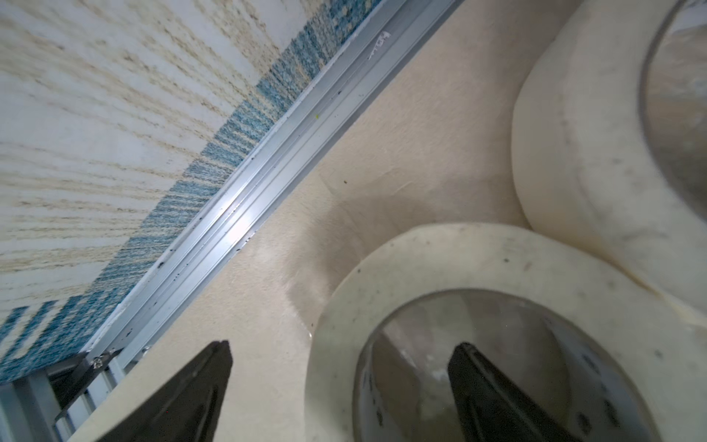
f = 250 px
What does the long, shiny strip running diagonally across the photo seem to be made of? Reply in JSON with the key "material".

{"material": "metal"}

How far must the end effector move forward until its tips are level with the aluminium side rail at pixel [248, 214] (cm)? Leave out the unit.

10.9

The aluminium side rail at pixel [248, 214], left or right of the fingertips, and how much (cm)?

left: 7.3

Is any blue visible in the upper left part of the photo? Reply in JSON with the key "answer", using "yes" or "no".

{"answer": "yes"}

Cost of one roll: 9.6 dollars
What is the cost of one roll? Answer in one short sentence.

One roll costs 9.6 dollars.

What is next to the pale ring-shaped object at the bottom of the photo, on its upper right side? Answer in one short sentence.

Another pale round object with an open middle is next to it.

